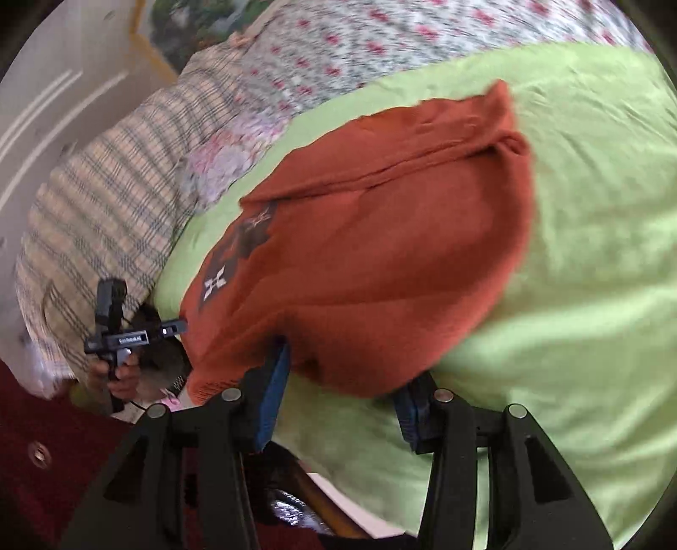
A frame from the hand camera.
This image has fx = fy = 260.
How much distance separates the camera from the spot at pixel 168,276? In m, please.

Estimated at 0.564 m.

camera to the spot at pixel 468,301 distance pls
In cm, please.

I'd estimate 10.0 cm.

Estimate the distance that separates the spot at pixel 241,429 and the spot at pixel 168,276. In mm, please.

roughly 640 mm

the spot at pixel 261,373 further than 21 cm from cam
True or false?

False.

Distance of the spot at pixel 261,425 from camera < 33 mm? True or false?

False.

